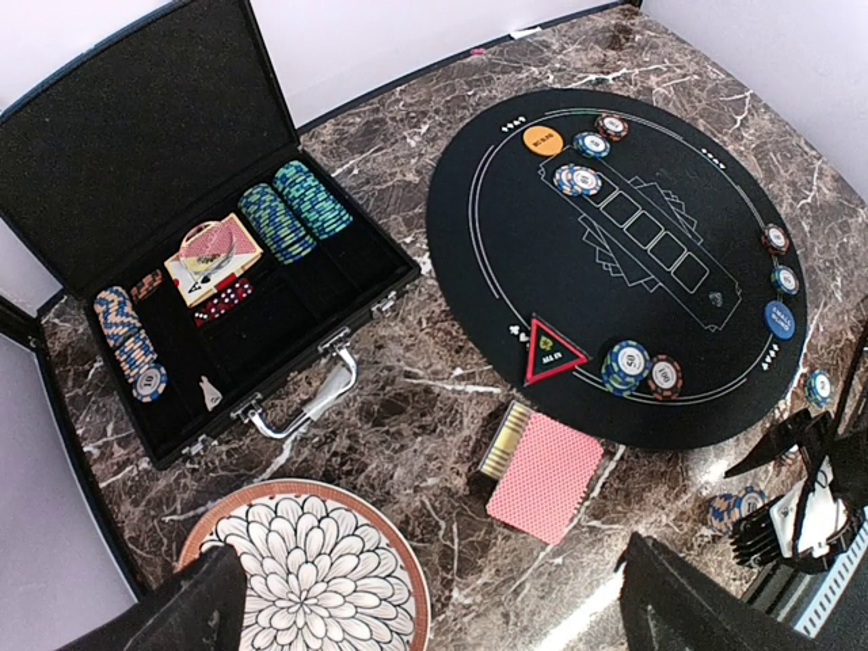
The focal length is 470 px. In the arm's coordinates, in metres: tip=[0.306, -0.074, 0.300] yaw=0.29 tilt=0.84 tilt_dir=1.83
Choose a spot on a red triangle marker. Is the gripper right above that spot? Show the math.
Red triangle marker: pixel (552, 356)
Where the gripper would land: (421, 539)
Offset right in the picture: about 0.121 m
Offset up in the picture: about 0.157 m
Picture right, in the arm's axes = (cos(yaw), sin(yaw)) = (cos(0.29), sin(0.29)) = (0.958, 0.286)
Picture up, in the arm's axes = (-sin(yaw), cos(yaw)) = (-0.286, 0.958)
Move = offset right * picture right + offset up * picture up = 0.121 * (0.958, 0.286) + 0.157 * (-0.286, 0.958) = (0.071, 0.185) m
New position = tip + move = (0.306, -0.074) + (0.071, 0.185) = (0.377, 0.111) m
Length of the move = sqrt(0.071^2 + 0.185^2) = 0.198 m
Lined up (within 0.02 m)? 0.198 >= 0.02, so no
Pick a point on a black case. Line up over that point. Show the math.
Black case: pixel (140, 145)
Where the gripper would land: (421, 539)
Offset right in the picture: about -0.262 m
Offset up in the picture: about 0.317 m
Picture right, in the arm's axes = (cos(yaw), sin(yaw)) = (cos(0.29), sin(0.29)) = (0.958, 0.286)
Picture up, in the arm's axes = (-sin(yaw), cos(yaw)) = (-0.286, 0.958)
Move = offset right * picture right + offset up * picture up = -0.262 * (0.958, 0.286) + 0.317 * (-0.286, 0.958) = (-0.342, 0.229) m
New position = tip + move = (0.306, -0.074) + (-0.342, 0.229) = (-0.036, 0.155) m
Length of the move = sqrt((-0.342)^2 + 0.229^2) = 0.412 m
Lined up before moving (within 0.02 m)? 0.412 >= 0.02, so no
